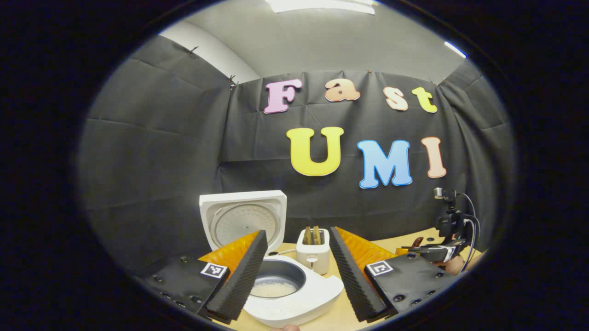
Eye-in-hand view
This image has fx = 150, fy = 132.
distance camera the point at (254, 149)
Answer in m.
0.94
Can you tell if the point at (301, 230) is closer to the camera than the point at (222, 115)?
yes
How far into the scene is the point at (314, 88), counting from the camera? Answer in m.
0.92
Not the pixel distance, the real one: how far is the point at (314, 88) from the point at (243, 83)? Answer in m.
0.67
